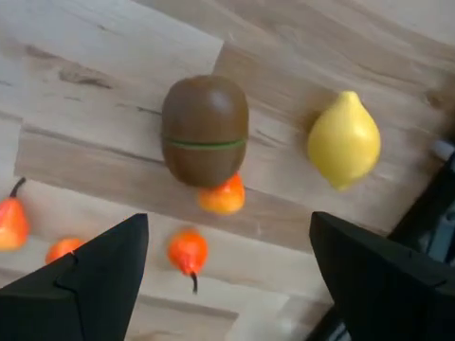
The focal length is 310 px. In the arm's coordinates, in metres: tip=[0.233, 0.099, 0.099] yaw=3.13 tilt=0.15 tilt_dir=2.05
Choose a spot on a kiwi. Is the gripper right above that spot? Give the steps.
Kiwi: at (206, 130)
Where the gripper would land: (216, 144)
Gap right in the image ≈ -0.006 m
Gap up in the image ≈ 0.008 m
Image right, in the arm's axes = (cos(yaw), sin(yaw)) = (cos(3.13), sin(3.13)) = (-1.000, 0.012)
Image up, in the arm's axes = (-sin(yaw), cos(yaw)) = (-0.012, -1.000)
Move = gap right × image right + gap up × image up = -0.006 × (-1.000, 0.012) + 0.008 × (-0.012, -1.000) = (0.006, -0.008) m
New position = tip + move = (0.233, 0.099) + (0.006, -0.008) = (0.239, 0.091) m
Distance to move = √(0.006² + (-0.008)²) = 0.010 m
Lined up (within 0.02 m)? 0.010 < 0.02, so yes
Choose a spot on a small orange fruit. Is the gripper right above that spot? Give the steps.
Small orange fruit: at (222, 197)
Where the gripper would land: (216, 144)
Gap right in the image ≈ 0.006 m
Gap up in the image ≈ -0.045 m
Image right, in the arm's axes = (cos(yaw), sin(yaw)) = (cos(3.13), sin(3.13)) = (-1.000, 0.012)
Image up, in the arm's axes = (-sin(yaw), cos(yaw)) = (-0.012, -1.000)
Move = gap right × image right + gap up × image up = 0.006 × (-1.000, 0.012) + (-0.045) × (-0.012, -1.000) = (-0.005, 0.045) m
New position = tip + move = (0.233, 0.099) + (-0.005, 0.045) = (0.228, 0.144) m
Distance to move = √((-0.005)² + 0.045²) = 0.045 m
Lined up (within 0.02 m)? 0.045 ≥ 0.02, so no
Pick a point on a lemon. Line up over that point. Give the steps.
Lemon: at (344, 139)
Where the gripper would land: (216, 144)
Gap right in the image ≈ 0.080 m
Gap up in the image ≈ -0.004 m
Image right, in the arm's axes = (cos(yaw), sin(yaw)) = (cos(3.13), sin(3.13)) = (-1.000, 0.012)
Image up, in the arm's axes = (-sin(yaw), cos(yaw)) = (-0.012, -1.000)
Move = gap right × image right + gap up × image up = 0.080 × (-1.000, 0.012) + (-0.004) × (-0.012, -1.000) = (-0.080, 0.005) m
New position = tip + move = (0.233, 0.099) + (-0.080, 0.005) = (0.153, 0.104) m
Distance to move = √((-0.080)² + 0.005²) = 0.080 m
Lined up before the move (within 0.02 m)? 0.080 ≥ 0.02, so no
